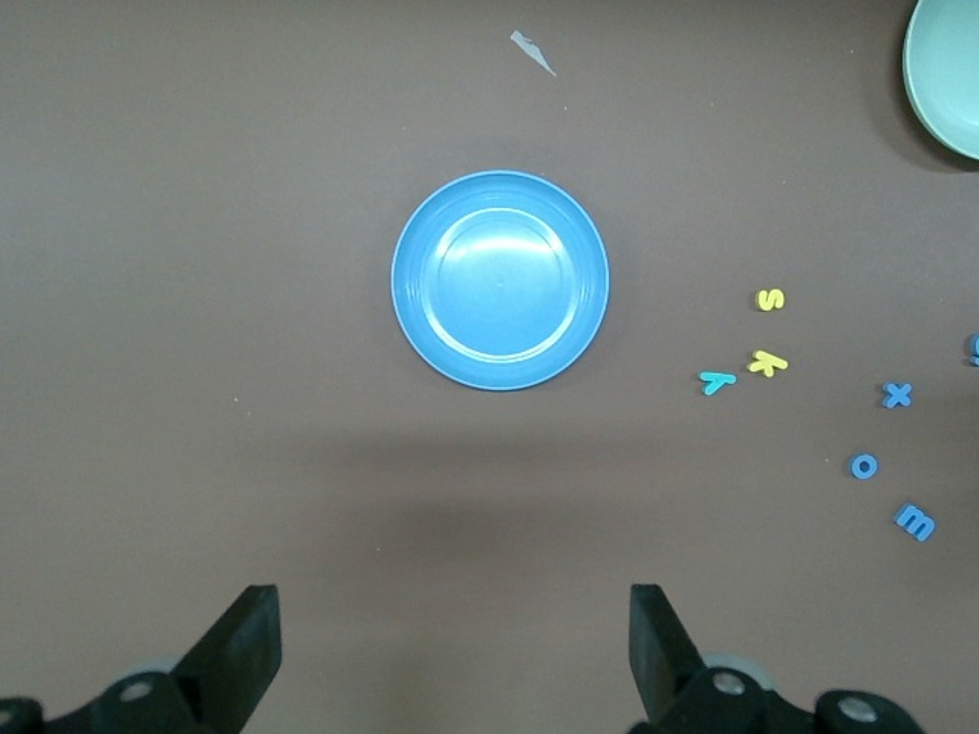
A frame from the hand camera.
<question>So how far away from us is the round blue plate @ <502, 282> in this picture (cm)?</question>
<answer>Approximately 55.4 centimeters.</answer>
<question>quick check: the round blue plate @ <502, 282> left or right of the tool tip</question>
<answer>Right, no doubt.</answer>
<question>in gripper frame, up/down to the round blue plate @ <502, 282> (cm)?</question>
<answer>Move 11.3 centimeters up.</answer>
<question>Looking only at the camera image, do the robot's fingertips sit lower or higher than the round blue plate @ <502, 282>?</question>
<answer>The robot's fingertips are lower in the camera image.</answer>
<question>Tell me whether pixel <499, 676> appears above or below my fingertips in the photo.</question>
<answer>Pixel <499, 676> appears below the fingertips in the photo.</answer>
